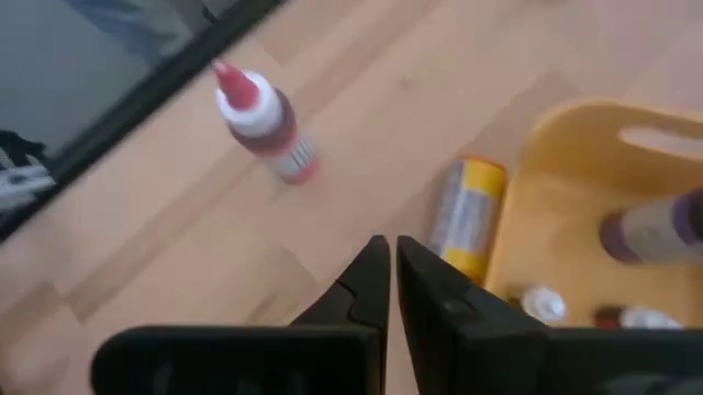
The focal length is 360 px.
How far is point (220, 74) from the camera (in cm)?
14.6
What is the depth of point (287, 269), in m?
0.244
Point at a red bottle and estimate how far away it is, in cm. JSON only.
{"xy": [255, 105], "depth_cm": 16.7}
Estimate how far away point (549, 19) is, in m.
0.269
